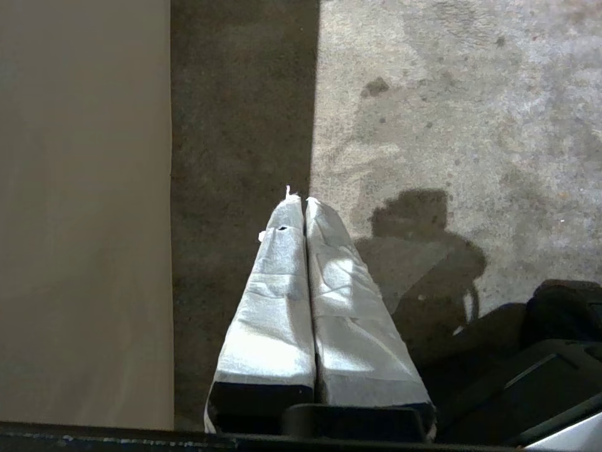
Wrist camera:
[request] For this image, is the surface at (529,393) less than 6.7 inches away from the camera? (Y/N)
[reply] N
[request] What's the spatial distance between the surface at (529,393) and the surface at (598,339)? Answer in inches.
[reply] 5.8 inches
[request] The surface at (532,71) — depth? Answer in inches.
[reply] 18.8 inches
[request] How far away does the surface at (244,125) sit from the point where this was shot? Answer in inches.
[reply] 18.8 inches
